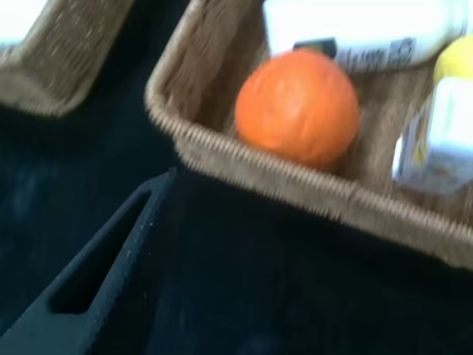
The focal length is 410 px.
Input: Can you estimate how wide the orange seen at (297, 116) actually is (cm)?
Output: 7.3
Input: what depth is the orange seen at (297, 116) at
[cm]
Output: 22.5
